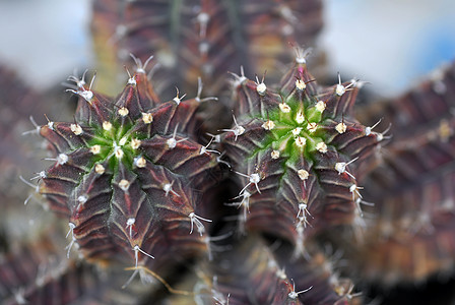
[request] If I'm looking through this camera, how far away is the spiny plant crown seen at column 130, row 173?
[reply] The camera is separated from the spiny plant crown seen at column 130, row 173 by 6.6 in.
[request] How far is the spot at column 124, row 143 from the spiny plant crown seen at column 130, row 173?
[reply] The real-world distance between the spot at column 124, row 143 and the spiny plant crown seen at column 130, row 173 is approximately 0.3 in.
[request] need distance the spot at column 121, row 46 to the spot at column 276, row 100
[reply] Going straight from the spot at column 121, row 46 to the spot at column 276, row 100 covers 2.7 in.
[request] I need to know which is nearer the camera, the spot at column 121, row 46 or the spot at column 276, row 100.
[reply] Out of the spot at column 121, row 46 and the spot at column 276, row 100, closest to the camera is the spot at column 276, row 100.
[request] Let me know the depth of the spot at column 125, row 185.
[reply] The range from the camera to the spot at column 125, row 185 is 6.5 in.
